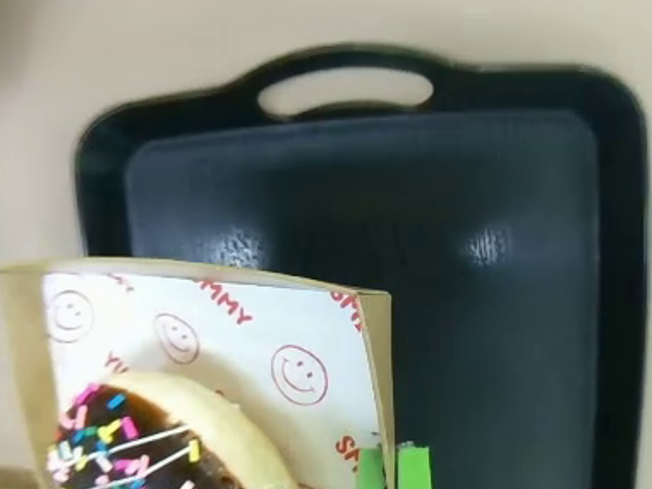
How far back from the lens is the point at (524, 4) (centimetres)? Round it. That's 29 cm.
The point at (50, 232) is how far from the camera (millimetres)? Roughly 347 mm from the viewpoint.
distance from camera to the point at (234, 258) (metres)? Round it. 0.33 m from the camera.
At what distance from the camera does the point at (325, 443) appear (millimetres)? 153 mm from the camera.
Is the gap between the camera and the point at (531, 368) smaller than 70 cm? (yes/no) Yes.
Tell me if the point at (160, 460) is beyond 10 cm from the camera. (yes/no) Yes.
